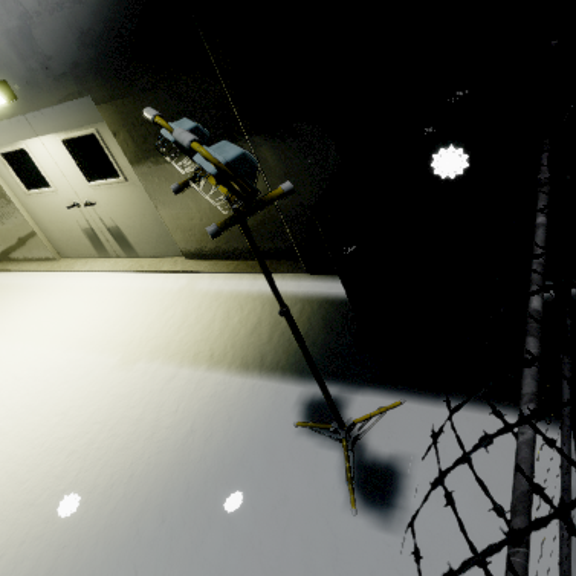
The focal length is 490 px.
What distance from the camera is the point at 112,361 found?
581 centimetres

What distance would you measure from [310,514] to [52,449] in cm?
282

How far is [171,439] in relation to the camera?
459cm

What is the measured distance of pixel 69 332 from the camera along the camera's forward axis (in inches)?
262

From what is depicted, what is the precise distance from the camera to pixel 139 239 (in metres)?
7.17

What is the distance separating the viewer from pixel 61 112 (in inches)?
235

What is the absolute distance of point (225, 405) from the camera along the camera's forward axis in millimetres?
4642

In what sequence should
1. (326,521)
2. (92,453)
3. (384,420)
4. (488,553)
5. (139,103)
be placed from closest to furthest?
(488,553) → (326,521) → (384,420) → (92,453) → (139,103)

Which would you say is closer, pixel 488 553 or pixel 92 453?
pixel 488 553

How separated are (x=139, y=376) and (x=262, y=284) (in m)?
1.64

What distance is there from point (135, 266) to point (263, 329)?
301 centimetres

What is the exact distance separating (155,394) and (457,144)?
3.68m

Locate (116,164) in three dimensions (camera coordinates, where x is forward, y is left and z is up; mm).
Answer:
(6201, 2208, 1633)

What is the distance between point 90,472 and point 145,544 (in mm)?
1037

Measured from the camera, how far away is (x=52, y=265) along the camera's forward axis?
27.9 feet

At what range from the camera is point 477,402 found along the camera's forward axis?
12.2 feet

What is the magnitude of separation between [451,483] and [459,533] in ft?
0.98

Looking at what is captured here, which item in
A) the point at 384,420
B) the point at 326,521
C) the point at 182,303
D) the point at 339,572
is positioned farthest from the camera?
the point at 182,303

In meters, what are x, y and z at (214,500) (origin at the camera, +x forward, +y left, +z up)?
(3.98, 0.54, -1.53)

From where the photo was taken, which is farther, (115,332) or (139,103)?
(115,332)

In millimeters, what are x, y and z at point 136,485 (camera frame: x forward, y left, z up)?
(4372, 1233, -1559)

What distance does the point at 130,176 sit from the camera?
6.28 meters

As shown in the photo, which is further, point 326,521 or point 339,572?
point 326,521
